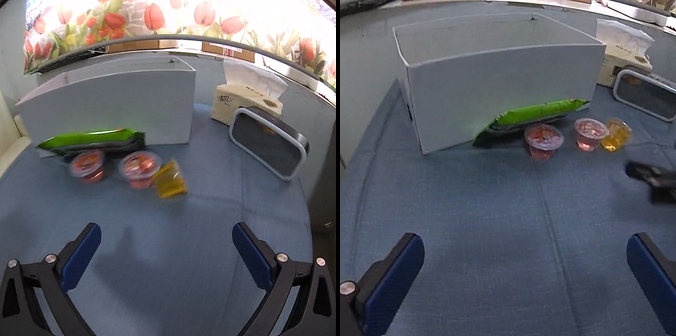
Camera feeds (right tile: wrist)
How far into the scene is the spot at (x=645, y=128), counting from the camera? (Unit: cm) Number only.

37.6

When you look at this photo, can you tell me which of the two, the blue table at (x=511, y=227) or the green snack bag at (x=535, y=117), is positioned farther away from the camera that took it?

green snack bag

Depth of the yellow jelly cup at (x=618, y=135) from the viewer? (Unit: cm) Number only.

31.1

